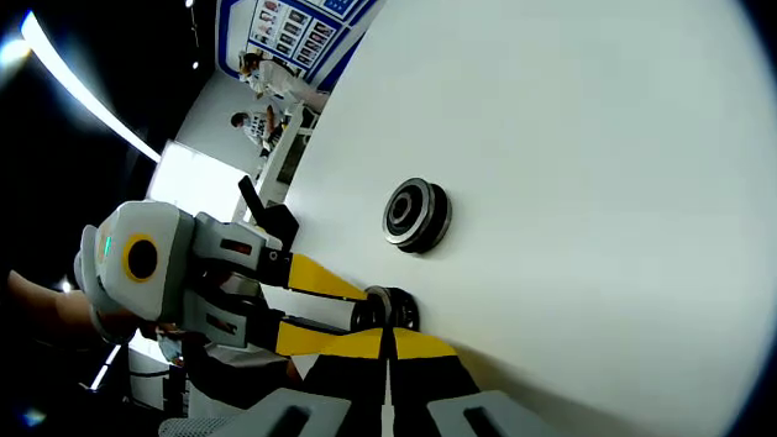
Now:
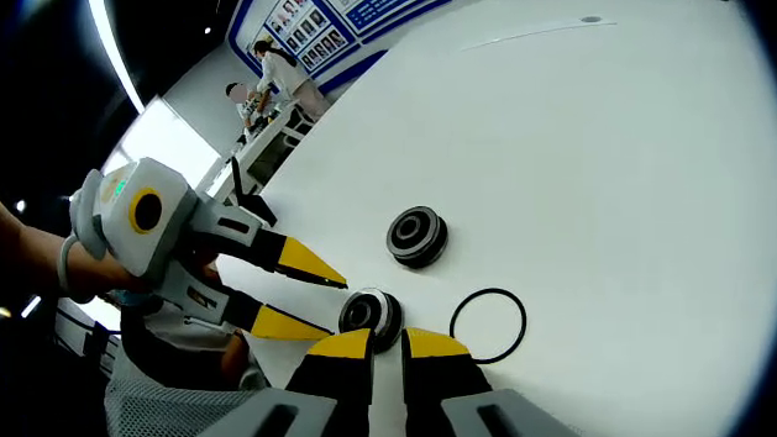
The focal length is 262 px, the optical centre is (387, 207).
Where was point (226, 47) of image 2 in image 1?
[221, 73]
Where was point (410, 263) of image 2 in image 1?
[412, 249]
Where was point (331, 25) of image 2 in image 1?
[313, 19]
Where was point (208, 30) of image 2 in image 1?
[196, 64]
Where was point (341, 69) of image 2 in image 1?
[339, 56]
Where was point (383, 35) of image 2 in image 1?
[367, 11]
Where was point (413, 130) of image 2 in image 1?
[401, 96]
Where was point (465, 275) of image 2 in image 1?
[471, 251]
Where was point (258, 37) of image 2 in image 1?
[247, 53]
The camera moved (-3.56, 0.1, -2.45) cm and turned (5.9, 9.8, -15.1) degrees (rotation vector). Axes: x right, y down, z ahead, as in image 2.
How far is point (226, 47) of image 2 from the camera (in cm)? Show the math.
Same point in image 1: (221, 73)
Lens distortion: too large to triangulate
Depth by eye ≈ 311.6 cm
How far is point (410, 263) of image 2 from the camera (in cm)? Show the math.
Same point in image 1: (412, 249)
Lens distortion: small
Corrected for the turn = (412, 249) rotated by (-5.9, -9.8, 15.1) degrees = (352, 276)
Shift in x = 352 - 410 = -58 px
Pixels from centre = 352 - 387 = -35 px
Depth = (focal length * move right - pixels from centre * move ahead) / shift = (262 * (-3.56) - (-35) * (-2.45)) / (-58) = (-932.72 - 85.75) / (-58) = -1018.47 / (-58) = 17.6 cm
